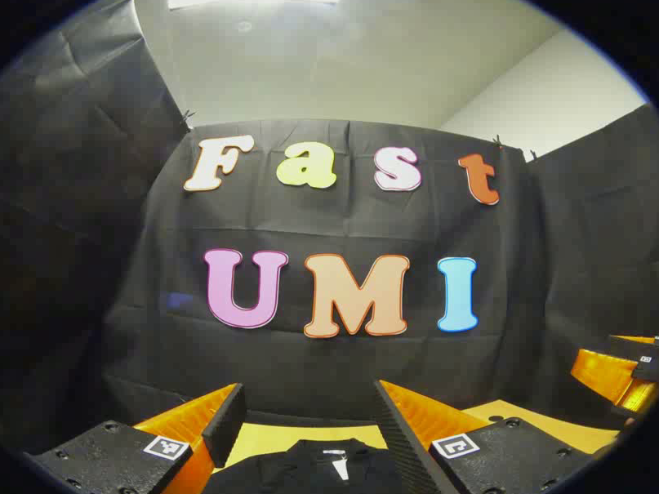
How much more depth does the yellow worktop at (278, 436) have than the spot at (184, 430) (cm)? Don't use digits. Forty-three centimetres
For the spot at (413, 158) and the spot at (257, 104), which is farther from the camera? The spot at (257, 104)
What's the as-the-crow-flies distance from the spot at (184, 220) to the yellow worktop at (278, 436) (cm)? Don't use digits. Ninety-one centimetres
